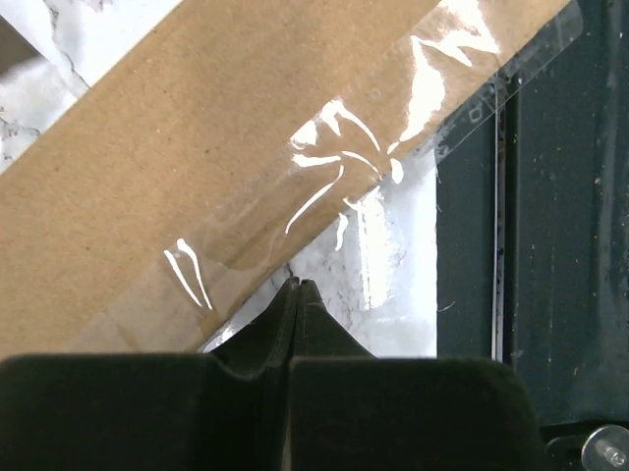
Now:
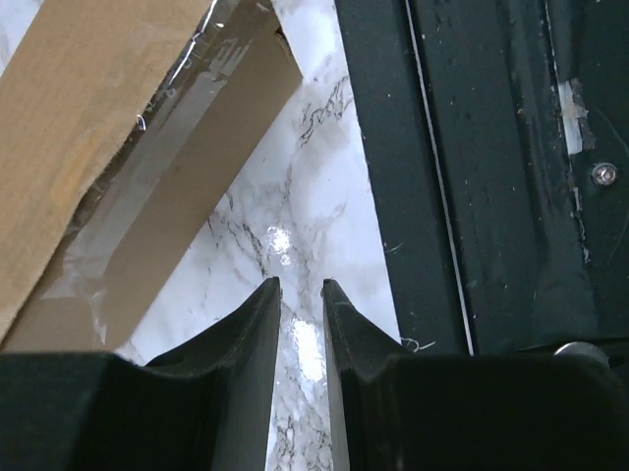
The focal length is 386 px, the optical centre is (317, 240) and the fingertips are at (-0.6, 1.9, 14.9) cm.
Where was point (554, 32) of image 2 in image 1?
out of view
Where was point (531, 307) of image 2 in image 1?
[569, 383]
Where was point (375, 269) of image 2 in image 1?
[425, 328]
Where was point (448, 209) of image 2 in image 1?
[505, 271]
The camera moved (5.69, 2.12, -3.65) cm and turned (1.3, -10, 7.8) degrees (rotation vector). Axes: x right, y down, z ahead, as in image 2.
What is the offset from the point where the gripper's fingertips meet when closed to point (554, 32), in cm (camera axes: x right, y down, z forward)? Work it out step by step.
Match in image 1: out of view, so can't triangulate
Depth by eye ≈ 18.8 cm
Right of the camera ≈ 11.7 cm
Down from the camera ≈ -10.3 cm
Offset = (right, down, depth) - fingertips = (11.7, -10.3, 18.8) - (-0.6, 1.9, 14.9) = (12.3, -12.2, 3.9) cm
Is that point where the fingertips would close? no
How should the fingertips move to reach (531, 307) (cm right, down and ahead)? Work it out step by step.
Match in image 1: (569, 383)
Lens distortion: small
With the camera's turn undone = (569, 383) rotated by (-1.3, 10, -7.8) degrees = (703, 369)
Parallax in x = 703 - 531 = 172 px
Pixels from centre = 703 - 317 = 386 px
Depth = (focal length · move right - pixels from centre · move ahead) / parallax = (386 · 5.69 - 386 · (-3.65)) / 172 = (2196.34 - (-1408.9)) / 172 = 3605.24 / 172 = 21.0 cm
Right of the camera ≈ 11.8 cm
Down from the camera ≈ 3.7 cm
Offset = (right, down, depth) - fingertips = (11.8, 3.7, 21.0) - (-0.6, 1.9, 14.9) = (12.4, 1.8, 6.1) cm
Is that point where the fingertips would close? no
